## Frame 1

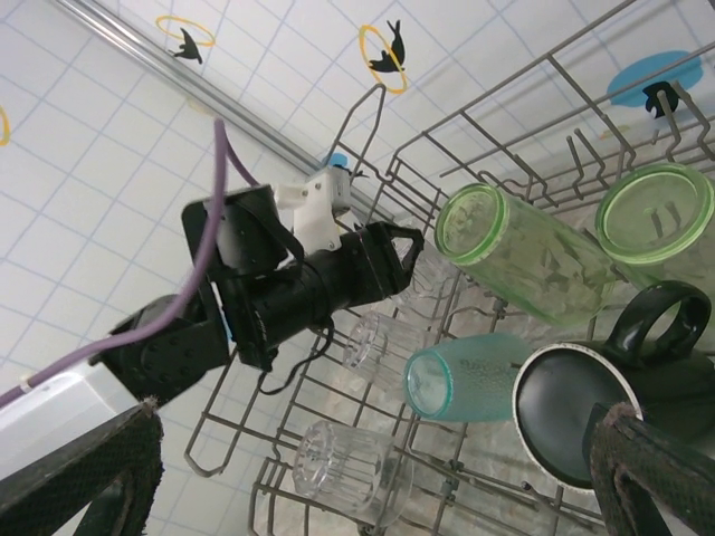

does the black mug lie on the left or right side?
right

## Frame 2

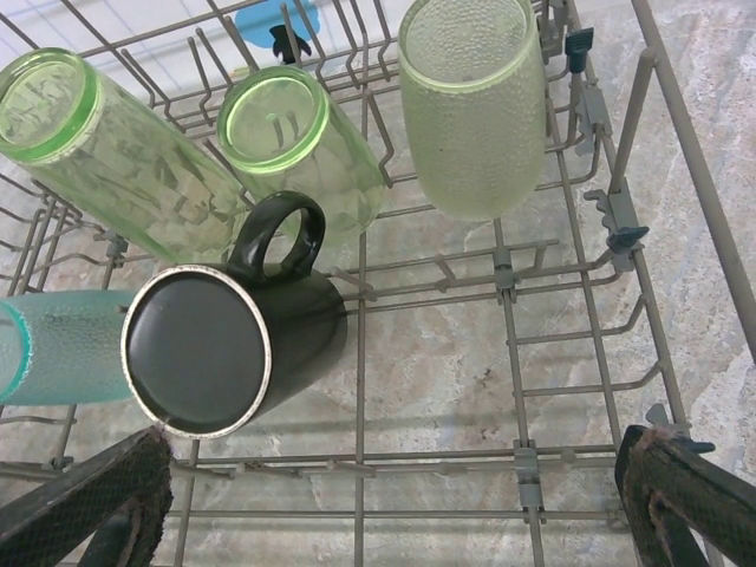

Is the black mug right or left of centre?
left

